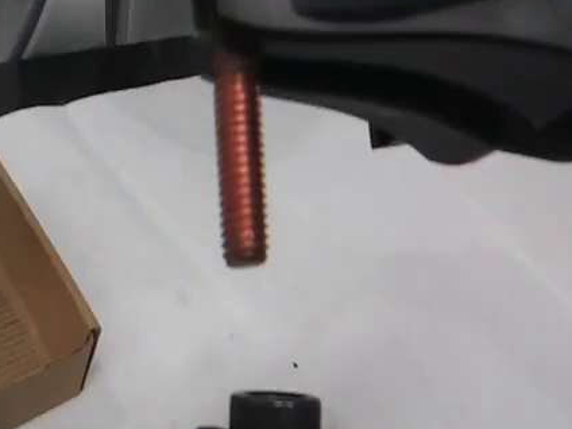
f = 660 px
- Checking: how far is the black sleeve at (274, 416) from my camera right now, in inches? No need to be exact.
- The camera is 4 inches from the black sleeve at (274, 416).
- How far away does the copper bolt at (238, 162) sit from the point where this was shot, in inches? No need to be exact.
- About 4 inches from the camera.
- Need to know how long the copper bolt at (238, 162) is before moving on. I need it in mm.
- Estimated 35 millimeters.
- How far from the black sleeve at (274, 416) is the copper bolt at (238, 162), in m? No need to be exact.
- Estimated: 0.04 meters.
